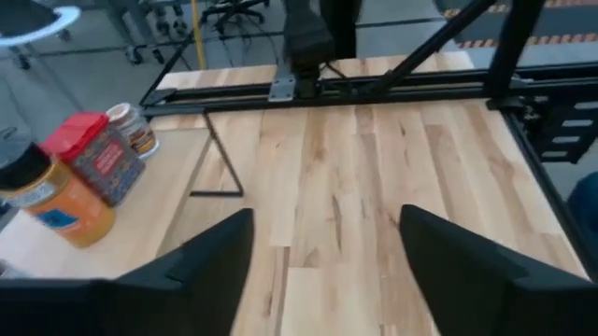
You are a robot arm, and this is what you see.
Query: what's the side-to-side gap from the fingers to the small grey-lidded jar seen at 133,130
[1] 21 cm to the left
[2] 21 cm to the right
Result: [1]
Query: how much left or right till im lined up with the red box seen at 98,153
[1] 21 cm to the left
[2] 21 cm to the right
Result: [1]
Query: Give the depth of the small grey-lidded jar seen at 133,130 relative to the camera.
[1] 23 cm
[2] 35 cm
[3] 16 cm
Result: [2]
Query: Ignoring left-right and up-down, how far ahead of the fingers along the gripper's pointing direction is the dark-lidded orange jar seen at 51,202?
[1] 13 cm
[2] 50 cm
[3] 26 cm
[4] 7 cm
Result: [1]
Query: What is the forward (approach-axis) distance from the jaw tips to the red box seen at 98,153?
[1] 2 cm
[2] 5 cm
[3] 19 cm
[4] 10 cm
Result: [3]
Query: Give the lateral move that would center the gripper on the dark-lidded orange jar seen at 51,202.
[1] 22 cm to the left
[2] 22 cm to the right
Result: [1]
